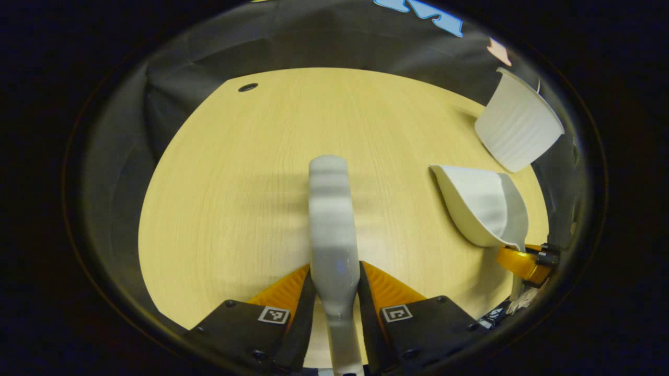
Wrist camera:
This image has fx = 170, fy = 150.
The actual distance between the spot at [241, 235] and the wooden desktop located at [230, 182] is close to 85 millimetres.
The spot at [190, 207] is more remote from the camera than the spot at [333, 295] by 74 millimetres.
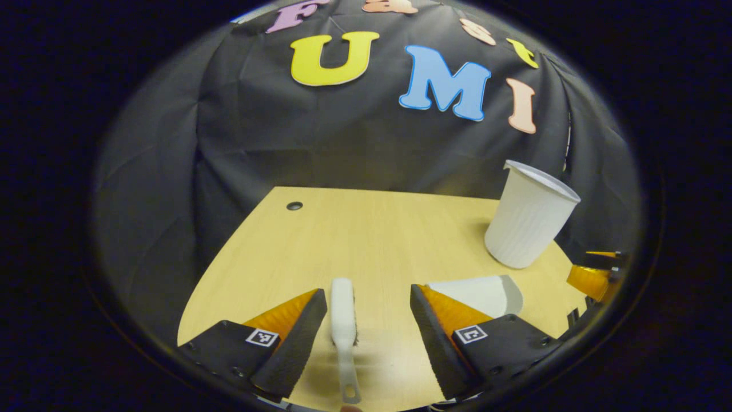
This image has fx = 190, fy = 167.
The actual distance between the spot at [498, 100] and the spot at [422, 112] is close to 296 millimetres.
